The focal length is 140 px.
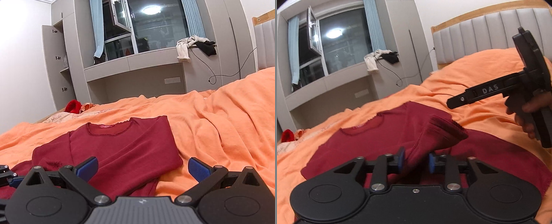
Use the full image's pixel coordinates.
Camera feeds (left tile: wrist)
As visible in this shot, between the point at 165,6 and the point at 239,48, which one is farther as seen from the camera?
the point at 165,6

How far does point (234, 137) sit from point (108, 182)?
0.257 meters

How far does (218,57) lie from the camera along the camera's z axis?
55.33 inches

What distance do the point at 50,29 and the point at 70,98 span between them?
4.367 feet

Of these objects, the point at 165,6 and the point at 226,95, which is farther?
the point at 165,6

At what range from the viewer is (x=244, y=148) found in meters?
0.210

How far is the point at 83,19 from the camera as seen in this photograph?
185.9cm

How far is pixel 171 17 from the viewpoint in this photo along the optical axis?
210.7 cm

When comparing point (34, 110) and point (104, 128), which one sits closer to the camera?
point (104, 128)

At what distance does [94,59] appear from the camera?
6.481 feet

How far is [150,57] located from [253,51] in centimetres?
136.5

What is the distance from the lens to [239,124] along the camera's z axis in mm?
254

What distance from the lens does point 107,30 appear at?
88.69 inches

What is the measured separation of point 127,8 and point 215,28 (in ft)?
5.299

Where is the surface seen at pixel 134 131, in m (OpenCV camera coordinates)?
(-0.009, 0.054, 0.392)

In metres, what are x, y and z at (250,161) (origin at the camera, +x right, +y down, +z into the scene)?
(0.210, 0.087, 0.185)

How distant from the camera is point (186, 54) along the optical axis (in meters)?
1.453
